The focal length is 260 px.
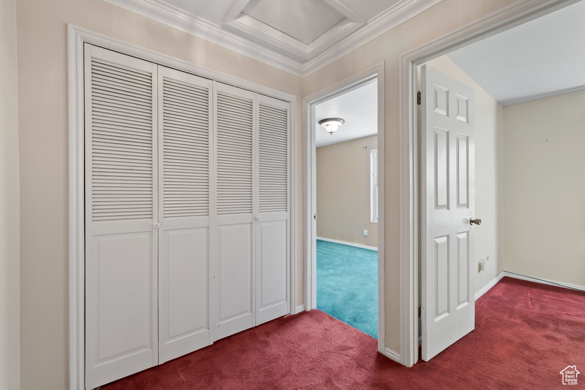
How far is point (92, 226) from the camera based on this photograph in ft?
5.14

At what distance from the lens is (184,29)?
1.90 meters

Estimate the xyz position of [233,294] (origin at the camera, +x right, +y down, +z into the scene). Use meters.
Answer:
(-0.50, 0.84, 2.16)

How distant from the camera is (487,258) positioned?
3.21 meters

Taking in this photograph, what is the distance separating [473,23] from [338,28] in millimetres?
979

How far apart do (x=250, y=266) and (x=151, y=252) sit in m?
0.82

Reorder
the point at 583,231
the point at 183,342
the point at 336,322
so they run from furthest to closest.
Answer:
1. the point at 583,231
2. the point at 336,322
3. the point at 183,342

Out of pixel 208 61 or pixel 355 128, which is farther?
pixel 355 128

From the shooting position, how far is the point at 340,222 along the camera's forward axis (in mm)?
6402

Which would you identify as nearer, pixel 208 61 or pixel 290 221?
pixel 208 61

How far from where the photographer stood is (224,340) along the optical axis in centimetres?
208

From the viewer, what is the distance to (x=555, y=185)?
10.7 feet

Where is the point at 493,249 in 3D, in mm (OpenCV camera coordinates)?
(2673, 730, 3400)

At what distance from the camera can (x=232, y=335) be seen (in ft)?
7.06

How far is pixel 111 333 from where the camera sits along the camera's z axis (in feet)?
5.31

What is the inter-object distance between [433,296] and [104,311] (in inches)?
88.0

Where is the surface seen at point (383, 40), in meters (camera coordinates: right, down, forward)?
(0.68, -1.16, 1.92)

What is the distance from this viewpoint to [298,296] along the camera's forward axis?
8.52 ft

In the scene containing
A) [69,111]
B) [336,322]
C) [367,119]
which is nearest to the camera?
[69,111]

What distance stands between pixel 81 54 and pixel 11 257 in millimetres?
1185

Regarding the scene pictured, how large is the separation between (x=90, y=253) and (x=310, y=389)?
1573 mm

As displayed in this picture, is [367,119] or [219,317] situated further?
[367,119]

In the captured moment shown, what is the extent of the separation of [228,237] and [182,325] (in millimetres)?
716
